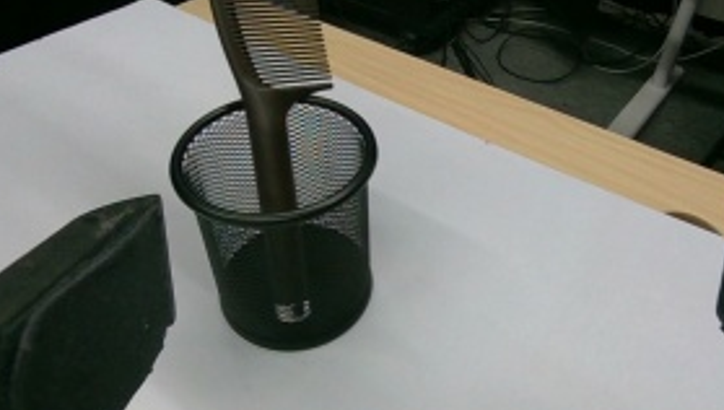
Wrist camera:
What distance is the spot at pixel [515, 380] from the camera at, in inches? 10.8 inches
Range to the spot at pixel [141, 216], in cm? 8.1 centimeters
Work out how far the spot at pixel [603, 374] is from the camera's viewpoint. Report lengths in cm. 27.4 centimeters
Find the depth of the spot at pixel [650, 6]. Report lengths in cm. 179.4 centimeters
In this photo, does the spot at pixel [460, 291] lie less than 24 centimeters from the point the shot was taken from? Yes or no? No
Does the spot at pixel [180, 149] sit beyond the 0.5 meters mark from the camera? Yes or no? No
